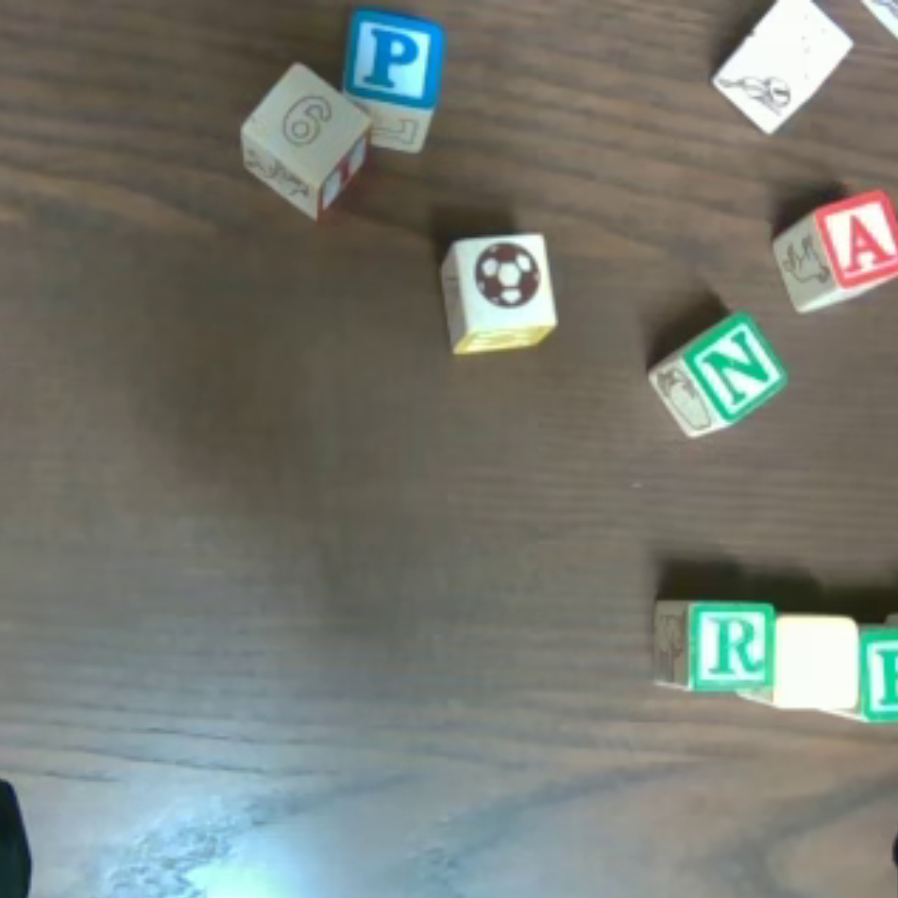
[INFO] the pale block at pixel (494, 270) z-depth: 0.294 m
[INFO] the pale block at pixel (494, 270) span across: 0.034 m
